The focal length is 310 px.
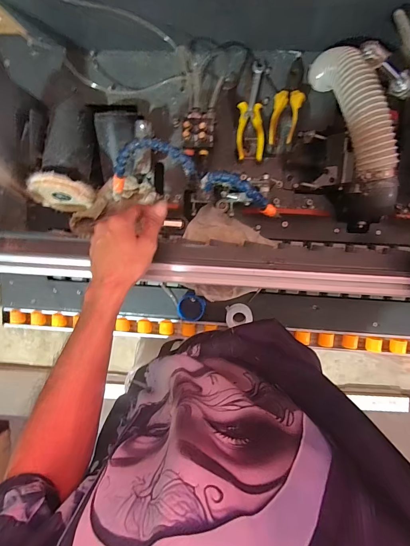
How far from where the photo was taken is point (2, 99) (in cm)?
46.0

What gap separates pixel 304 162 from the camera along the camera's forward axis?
0.567 meters

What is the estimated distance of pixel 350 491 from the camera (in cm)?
19.9

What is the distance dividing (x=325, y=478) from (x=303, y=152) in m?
0.517

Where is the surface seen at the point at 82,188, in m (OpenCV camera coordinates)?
(-0.202, -0.139, 0.512)

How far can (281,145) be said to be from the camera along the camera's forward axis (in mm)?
563

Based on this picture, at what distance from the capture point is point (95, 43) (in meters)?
0.554

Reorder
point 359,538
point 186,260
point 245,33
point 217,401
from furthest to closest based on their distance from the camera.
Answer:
point 245,33 > point 186,260 > point 217,401 > point 359,538

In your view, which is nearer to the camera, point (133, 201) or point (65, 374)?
point (65, 374)

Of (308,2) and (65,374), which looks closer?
(65,374)

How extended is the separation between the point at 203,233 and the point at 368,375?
3.876ft

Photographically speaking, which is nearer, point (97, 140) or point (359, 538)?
point (359, 538)

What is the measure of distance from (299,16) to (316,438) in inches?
23.70

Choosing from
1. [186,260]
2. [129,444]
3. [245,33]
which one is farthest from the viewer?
[245,33]

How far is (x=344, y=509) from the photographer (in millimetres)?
187

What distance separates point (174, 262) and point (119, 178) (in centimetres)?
16.5

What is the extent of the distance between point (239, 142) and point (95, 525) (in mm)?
540

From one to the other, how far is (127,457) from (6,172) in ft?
1.514

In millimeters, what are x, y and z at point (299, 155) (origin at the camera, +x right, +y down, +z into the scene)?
(170, -212, 561)

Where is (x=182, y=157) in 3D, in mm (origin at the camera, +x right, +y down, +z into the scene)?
(-33, -167, 451)

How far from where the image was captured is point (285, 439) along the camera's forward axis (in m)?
0.237

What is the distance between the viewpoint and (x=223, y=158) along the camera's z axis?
1.895ft

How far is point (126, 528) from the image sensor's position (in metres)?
0.185
